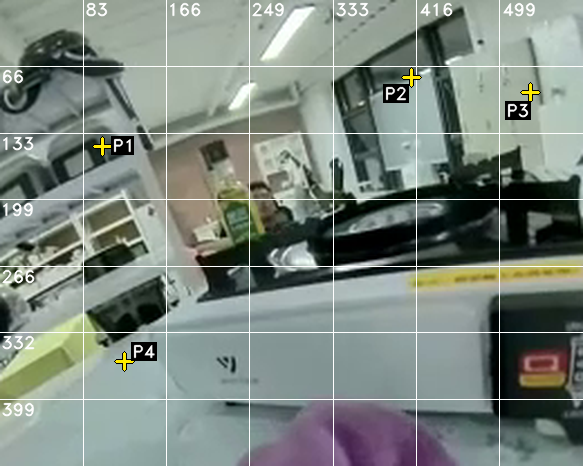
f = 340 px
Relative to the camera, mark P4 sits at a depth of thirty-nine centimetres.
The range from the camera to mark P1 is one hundred forty-one centimetres.
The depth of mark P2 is four hundred seventy-one centimetres.
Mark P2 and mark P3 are two hundred forty centimetres apart.
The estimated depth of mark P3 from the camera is two hundred fifty-two centimetres.
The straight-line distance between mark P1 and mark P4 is one hundred twenty-nine centimetres.
